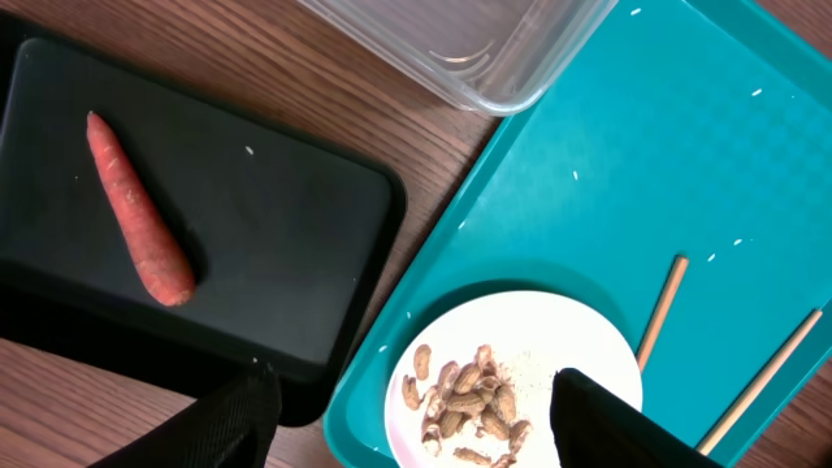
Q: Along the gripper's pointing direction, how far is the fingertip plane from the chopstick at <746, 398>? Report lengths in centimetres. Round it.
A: approximately 17 centimetres
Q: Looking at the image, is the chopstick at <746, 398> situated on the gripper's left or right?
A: right
